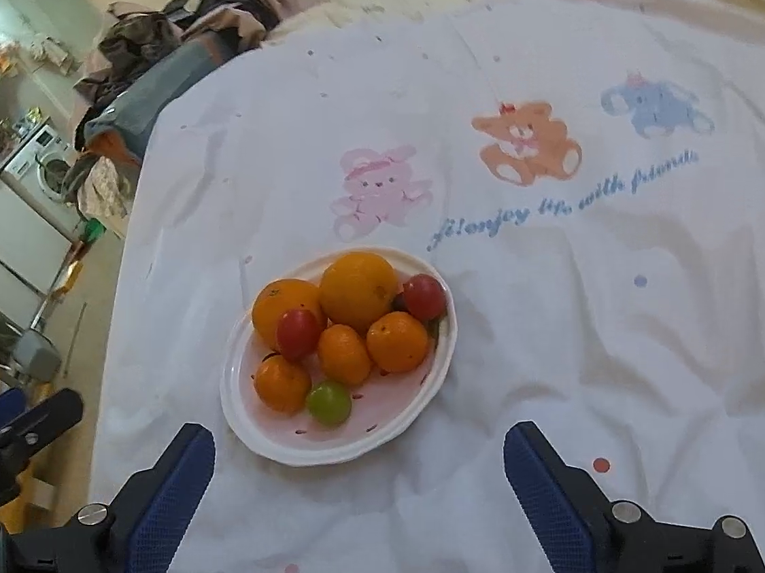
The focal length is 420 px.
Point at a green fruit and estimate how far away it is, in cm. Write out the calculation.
Location: (328, 402)
Edges: (314, 386), (346, 418)
Size in pixels = sqrt((346 - 314)^2 + (418 - 386)^2) = 45 px
Actual size: about 3.2 cm
Depth = focal length * actual size / size in pixels = 420 * 3.2 / 45 = 29.9 cm
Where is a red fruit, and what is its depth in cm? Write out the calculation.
Location: (298, 327)
Edges: (288, 360), (306, 309)
Size in pixels = sqrt((306 - 288)^2 + (360 - 309)^2) = 54 px
Actual size: about 3.9 cm
Depth = focal length * actual size / size in pixels = 420 * 3.9 / 54 = 30.3 cm
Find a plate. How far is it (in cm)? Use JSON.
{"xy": [388, 404], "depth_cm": 28.8}
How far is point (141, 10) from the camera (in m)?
0.790
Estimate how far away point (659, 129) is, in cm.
29.7
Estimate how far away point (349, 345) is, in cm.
29.2
